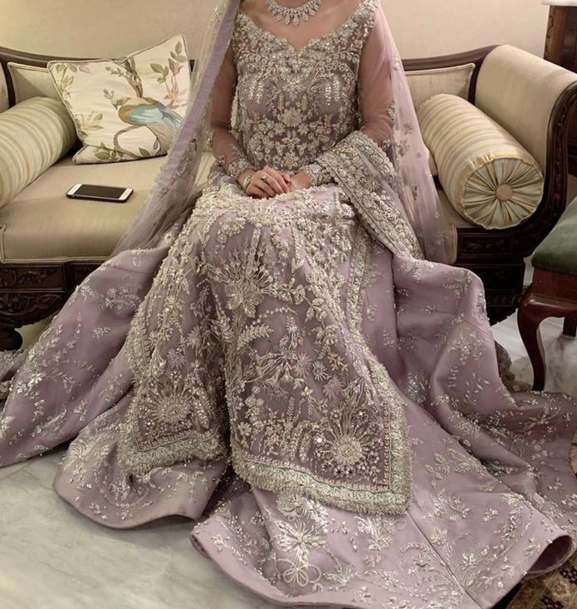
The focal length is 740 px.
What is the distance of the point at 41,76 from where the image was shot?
9.35 ft

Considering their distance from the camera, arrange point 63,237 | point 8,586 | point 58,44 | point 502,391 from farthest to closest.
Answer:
point 58,44
point 63,237
point 502,391
point 8,586

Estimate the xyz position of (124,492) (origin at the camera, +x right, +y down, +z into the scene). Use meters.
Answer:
(-0.38, 0.44, 1.71)

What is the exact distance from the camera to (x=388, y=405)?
1704 millimetres

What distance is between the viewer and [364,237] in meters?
1.95

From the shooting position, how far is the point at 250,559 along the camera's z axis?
1.52m

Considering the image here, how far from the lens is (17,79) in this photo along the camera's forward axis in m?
2.85

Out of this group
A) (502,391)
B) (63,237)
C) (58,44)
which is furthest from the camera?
(58,44)

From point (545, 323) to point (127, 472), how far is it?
162 cm

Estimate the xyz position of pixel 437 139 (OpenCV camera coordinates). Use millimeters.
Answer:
(485, -540, 2425)

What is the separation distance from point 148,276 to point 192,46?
144cm

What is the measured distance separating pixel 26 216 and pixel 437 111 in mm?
1417

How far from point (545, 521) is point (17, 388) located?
4.30 ft

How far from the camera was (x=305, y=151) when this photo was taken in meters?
2.03

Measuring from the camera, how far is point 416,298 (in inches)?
76.0

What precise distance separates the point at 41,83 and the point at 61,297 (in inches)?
41.5

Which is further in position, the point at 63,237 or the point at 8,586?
the point at 63,237

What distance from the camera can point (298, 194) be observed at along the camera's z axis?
6.02 feet

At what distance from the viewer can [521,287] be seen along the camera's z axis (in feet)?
7.41

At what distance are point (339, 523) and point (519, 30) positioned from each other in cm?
229

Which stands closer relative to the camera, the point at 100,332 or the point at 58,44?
the point at 100,332

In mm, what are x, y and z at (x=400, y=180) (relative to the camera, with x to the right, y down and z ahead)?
(309, -341, 2044)
